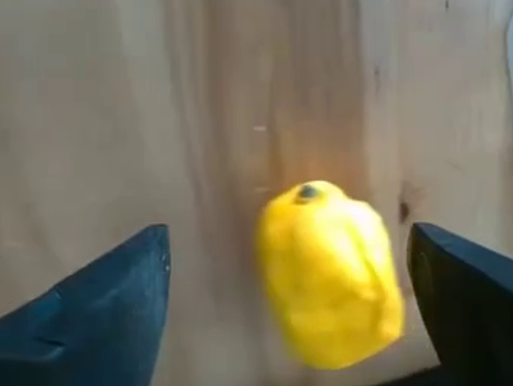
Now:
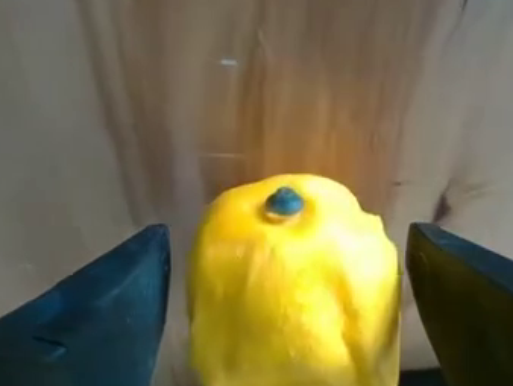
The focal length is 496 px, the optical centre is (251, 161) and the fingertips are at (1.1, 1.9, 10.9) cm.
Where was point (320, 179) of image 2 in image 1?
[324, 182]
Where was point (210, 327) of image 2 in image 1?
[281, 279]
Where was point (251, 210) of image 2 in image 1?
[288, 200]
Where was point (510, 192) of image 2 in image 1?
[441, 191]
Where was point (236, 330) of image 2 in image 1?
[296, 270]
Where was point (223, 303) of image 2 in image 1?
[285, 256]
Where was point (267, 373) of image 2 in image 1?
[323, 297]
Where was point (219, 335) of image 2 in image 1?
[288, 275]
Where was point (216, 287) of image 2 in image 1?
[278, 248]
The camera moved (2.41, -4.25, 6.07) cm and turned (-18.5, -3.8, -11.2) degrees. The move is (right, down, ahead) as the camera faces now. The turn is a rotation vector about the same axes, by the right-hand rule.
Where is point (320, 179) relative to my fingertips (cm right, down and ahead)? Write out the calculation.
Same point in image 1: (324, 182)
Lens distortion: small
With the camera's turn undone = (324, 182) rotated by (18.5, 3.8, 11.2) degrees = (372, 37)
Shift in y = 37 - 179 = -142 px
Pixels from centre = 37 - 161 = -124 px
Depth = (focal length * move down - pixels from centre * move ahead) / shift = (496 * (-4.25) - (-124) * 6.07) / (-142) = (-2108 - (-752.68)) / (-142) = -1355.32 / (-142) = 9.5 cm
Right of the camera = (x - centre x) * depth / focal length = (320 - 251) * 9.5 / 496 = 1.3 cm
Down from the camera = (y - centre y) * depth / focal length = (179 - 161) * 9.5 / 496 = 0.3 cm
From the fingertips = (right, down, depth) - fingertips = (1.3, 0.3, 9.5) - (1.1, 1.9, 10.9) = (0.2, -1.6, -1.4) cm
Is that point where the fingertips would close? no
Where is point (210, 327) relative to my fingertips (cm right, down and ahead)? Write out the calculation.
Same point in image 1: (281, 279)
Lens distortion: small
With the camera's turn undone = (281, 279) rotated by (18.5, 3.8, 11.2) degrees = (306, 124)
Shift in y = 124 - 327 = -203 px
Pixels from centre = 124 - 161 = -37 px
Depth = (focal length * move down - pixels from centre * move ahead) / shift = (496 * (-4.25) - (-37) * 6.07) / (-203) = (-2108 - (-224.59)) / (-203) = -1883.41 / (-203) = 9.3 cm
Right of the camera = (x - centre x) * depth / focal length = (210 - 251) * 9.3 / 496 = -0.8 cm
Down from the camera = (y - centre y) * depth / focal length = (327 - 161) * 9.3 / 496 = 3.1 cm
From the fingertips = (right, down, depth) - fingertips = (-0.8, 3.1, 9.3) - (1.1, 1.9, 10.9) = (-1.9, 1.2, -1.6) cm
Is that point where the fingertips would close? yes
